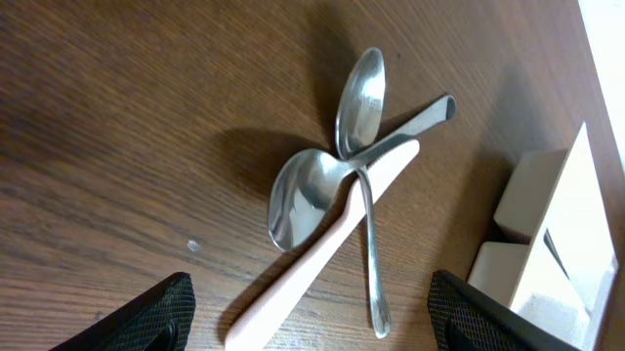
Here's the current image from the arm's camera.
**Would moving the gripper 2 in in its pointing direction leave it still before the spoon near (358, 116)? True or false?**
True

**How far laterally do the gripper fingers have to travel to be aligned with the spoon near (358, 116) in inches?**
I'd say 1.0 in right.

